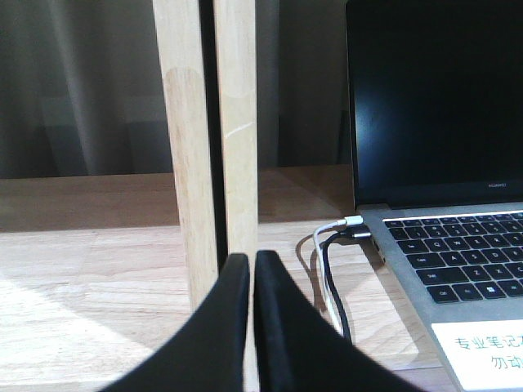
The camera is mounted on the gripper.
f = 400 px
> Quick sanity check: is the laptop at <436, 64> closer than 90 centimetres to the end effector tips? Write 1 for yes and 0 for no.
1
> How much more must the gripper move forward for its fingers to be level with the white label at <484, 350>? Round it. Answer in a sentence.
Projected onto the approach axis, the distance from the fingertips to the white label at <484, 350> comes to 10 centimetres.
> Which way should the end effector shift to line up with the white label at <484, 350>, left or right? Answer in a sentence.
Horizontally, the white label at <484, 350> is offset from the gripper to the right.
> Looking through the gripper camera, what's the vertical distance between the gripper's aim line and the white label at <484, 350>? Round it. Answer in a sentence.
In the wrist view, the vertical jog that puts the tool tip in line with the white label at <484, 350> is 13 centimetres down.
